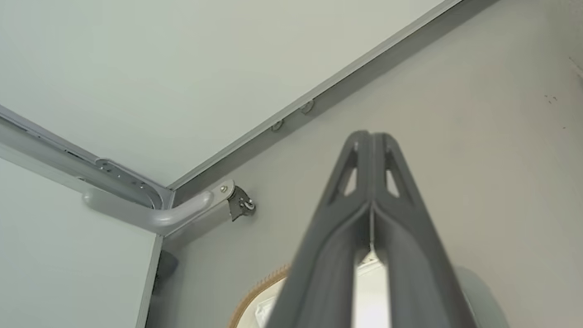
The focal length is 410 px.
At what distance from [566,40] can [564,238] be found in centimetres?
22.7

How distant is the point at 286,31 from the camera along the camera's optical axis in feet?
2.325

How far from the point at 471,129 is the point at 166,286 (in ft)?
2.421

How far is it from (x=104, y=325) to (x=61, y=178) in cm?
27.4

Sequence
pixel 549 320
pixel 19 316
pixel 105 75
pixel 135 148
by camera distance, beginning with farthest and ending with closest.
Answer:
1. pixel 135 148
2. pixel 105 75
3. pixel 19 316
4. pixel 549 320

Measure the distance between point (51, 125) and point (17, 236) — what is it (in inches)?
9.49

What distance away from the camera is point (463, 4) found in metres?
0.734

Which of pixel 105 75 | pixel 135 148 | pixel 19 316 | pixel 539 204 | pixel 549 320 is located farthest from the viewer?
pixel 135 148

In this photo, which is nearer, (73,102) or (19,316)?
(19,316)

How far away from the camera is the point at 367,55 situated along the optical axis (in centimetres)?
74.7

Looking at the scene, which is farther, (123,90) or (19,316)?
(123,90)

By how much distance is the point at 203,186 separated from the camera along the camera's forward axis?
1.065 metres

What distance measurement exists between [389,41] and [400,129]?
6.70 inches

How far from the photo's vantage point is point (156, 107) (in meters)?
0.838

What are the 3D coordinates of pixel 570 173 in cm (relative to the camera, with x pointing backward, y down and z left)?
(-46.1, 1.5, -34.6)

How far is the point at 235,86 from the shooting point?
799mm

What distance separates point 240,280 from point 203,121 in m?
0.321

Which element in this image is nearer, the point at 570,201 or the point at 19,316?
the point at 570,201

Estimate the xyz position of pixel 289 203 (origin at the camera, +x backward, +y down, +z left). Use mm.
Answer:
(-813, 76, 2)

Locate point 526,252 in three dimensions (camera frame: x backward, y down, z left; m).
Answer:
(-0.463, 0.108, -0.280)

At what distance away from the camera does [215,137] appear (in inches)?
35.56

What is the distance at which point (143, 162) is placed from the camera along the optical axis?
958mm

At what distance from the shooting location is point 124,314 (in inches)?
31.66
